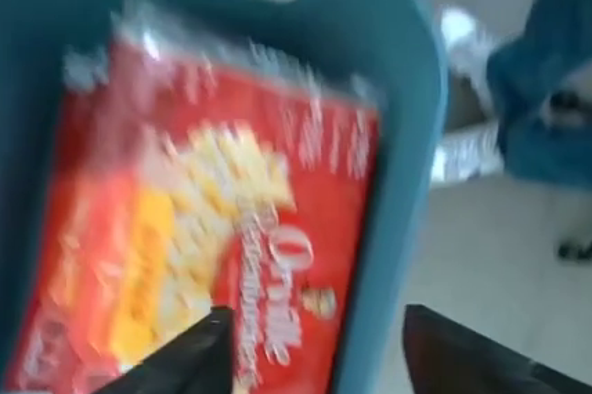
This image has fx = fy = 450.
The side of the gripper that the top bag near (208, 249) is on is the left.
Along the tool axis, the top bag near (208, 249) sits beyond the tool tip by 6.6 cm.
